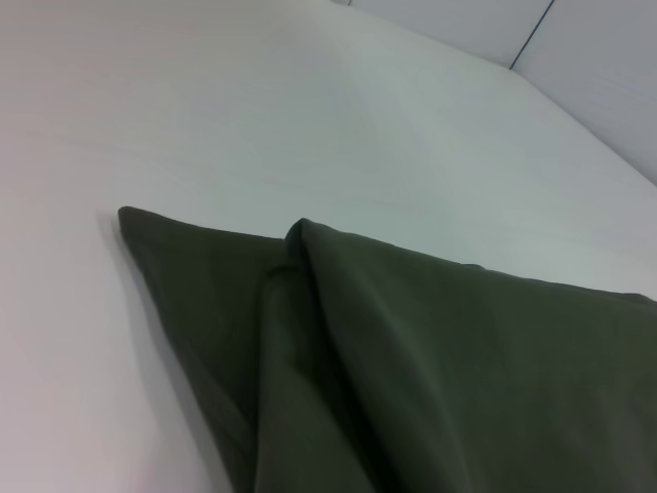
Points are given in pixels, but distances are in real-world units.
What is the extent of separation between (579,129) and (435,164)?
1.839ft

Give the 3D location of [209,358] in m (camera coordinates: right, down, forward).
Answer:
(-0.046, 0.044, 0.256)

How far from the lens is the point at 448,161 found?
23.93 inches

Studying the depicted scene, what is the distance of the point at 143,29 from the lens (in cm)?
52.7

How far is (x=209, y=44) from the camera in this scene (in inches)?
22.44

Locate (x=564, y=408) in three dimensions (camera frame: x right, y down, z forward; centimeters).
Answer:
(13.1, 8.5, 34.1)

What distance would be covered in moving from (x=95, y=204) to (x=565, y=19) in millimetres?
1056

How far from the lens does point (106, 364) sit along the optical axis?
0.774ft

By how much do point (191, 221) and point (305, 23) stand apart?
52.7 cm

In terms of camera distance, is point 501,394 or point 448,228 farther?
point 448,228

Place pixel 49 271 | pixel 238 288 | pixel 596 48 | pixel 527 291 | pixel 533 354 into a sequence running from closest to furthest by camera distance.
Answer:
pixel 49 271 → pixel 238 288 → pixel 533 354 → pixel 527 291 → pixel 596 48

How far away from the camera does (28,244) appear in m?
0.268

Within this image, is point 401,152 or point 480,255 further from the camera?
point 401,152

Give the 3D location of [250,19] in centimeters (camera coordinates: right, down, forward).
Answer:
(-7.8, -25.5, 69.2)

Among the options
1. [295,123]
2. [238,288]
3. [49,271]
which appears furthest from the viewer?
[295,123]

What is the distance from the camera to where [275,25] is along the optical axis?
717 millimetres

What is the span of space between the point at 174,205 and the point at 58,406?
0.485 ft

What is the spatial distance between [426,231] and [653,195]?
59.5 cm

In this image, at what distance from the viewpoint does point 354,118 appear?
1.920 ft

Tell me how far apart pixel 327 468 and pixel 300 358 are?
0.056m

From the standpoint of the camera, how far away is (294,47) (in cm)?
68.2

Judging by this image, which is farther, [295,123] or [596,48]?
[596,48]

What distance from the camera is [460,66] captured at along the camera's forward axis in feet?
3.317
